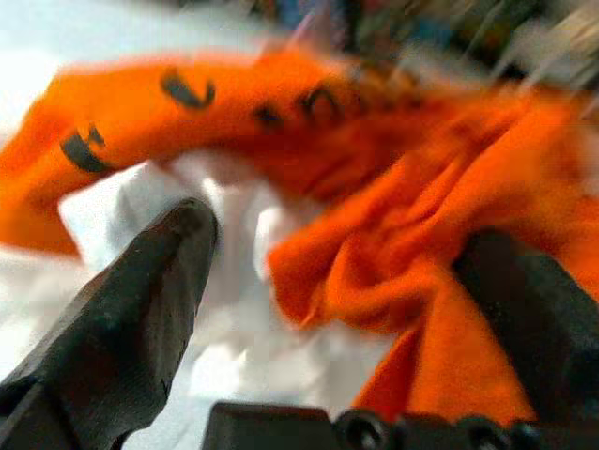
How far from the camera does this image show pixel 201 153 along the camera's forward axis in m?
0.10

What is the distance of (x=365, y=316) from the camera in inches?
3.32

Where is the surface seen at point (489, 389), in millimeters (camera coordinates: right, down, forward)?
(36, 31, 72)

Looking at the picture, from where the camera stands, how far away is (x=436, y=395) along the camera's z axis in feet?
0.24

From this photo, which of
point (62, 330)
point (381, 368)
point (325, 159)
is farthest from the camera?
point (325, 159)

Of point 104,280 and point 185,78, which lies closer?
point 104,280

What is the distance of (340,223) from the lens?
0.09 m

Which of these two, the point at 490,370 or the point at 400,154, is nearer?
the point at 490,370

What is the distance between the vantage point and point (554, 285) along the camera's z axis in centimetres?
7.0

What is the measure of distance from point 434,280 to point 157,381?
0.193 ft

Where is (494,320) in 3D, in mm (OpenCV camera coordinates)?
(40, 20, 77)

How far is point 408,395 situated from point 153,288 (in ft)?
0.18

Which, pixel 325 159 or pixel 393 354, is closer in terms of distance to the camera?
pixel 393 354

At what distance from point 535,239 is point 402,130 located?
0.144 ft

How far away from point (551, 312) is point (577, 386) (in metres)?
0.01

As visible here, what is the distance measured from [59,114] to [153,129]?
0.102 feet

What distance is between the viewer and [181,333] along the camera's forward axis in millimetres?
76

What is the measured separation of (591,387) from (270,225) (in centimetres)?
7.3

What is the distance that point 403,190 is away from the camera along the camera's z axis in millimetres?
94

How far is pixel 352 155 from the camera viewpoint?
0.11 meters

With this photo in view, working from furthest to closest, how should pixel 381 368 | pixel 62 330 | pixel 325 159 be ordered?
pixel 325 159 > pixel 381 368 > pixel 62 330

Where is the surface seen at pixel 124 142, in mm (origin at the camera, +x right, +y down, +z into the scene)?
(-44, -21, 94)

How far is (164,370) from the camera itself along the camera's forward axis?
0.07 m
